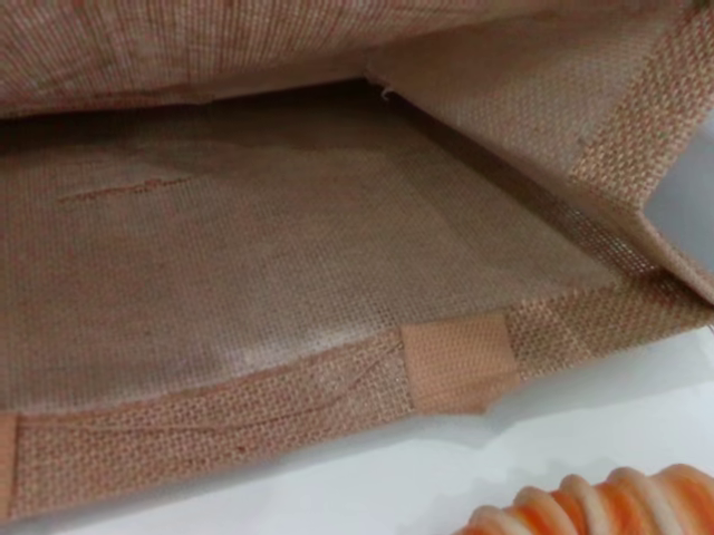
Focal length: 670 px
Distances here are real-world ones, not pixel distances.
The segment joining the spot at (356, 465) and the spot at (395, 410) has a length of 0.02 meters.
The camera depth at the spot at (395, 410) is 0.21 meters.
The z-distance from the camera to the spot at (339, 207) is 0.27 meters.
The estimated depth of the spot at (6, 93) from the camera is 0.23 meters.
